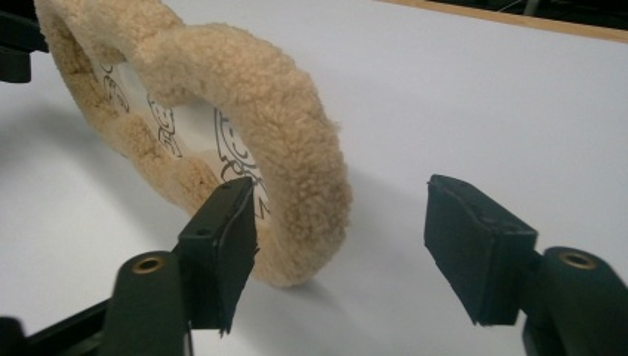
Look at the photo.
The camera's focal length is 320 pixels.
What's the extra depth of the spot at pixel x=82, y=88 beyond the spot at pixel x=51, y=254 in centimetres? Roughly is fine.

~6 centimetres

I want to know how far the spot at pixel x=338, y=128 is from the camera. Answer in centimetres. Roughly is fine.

~27 centimetres

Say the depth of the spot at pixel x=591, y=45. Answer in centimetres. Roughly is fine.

~31 centimetres

